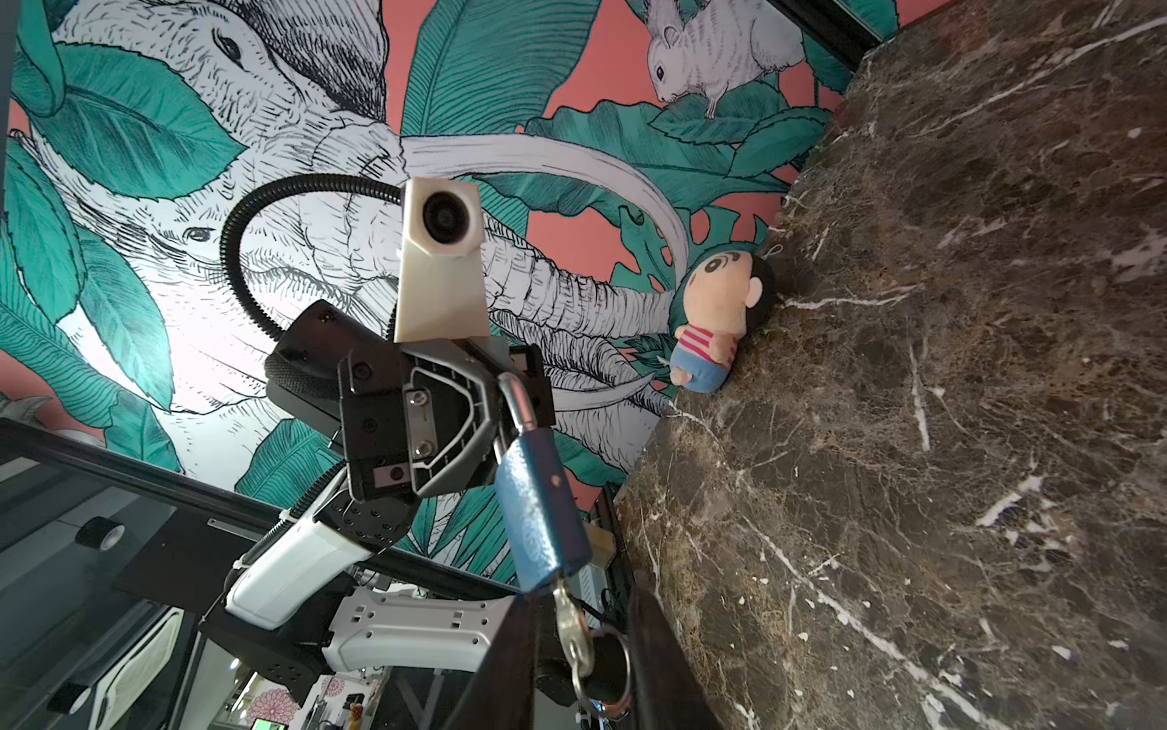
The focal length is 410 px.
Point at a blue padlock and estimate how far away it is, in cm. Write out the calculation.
Location: (532, 490)
Edge pixels: (504, 373), (557, 576)
Size in pixels = √((557 − 504)² + (576 − 373)²) = 210 px
True size ≈ 5.8 cm
Depth = focal length × true size ÷ size in pixels = 410 × 5.8 ÷ 210 = 11.3 cm
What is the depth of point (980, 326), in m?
0.285
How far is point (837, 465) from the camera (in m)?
0.343
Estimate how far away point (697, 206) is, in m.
0.629
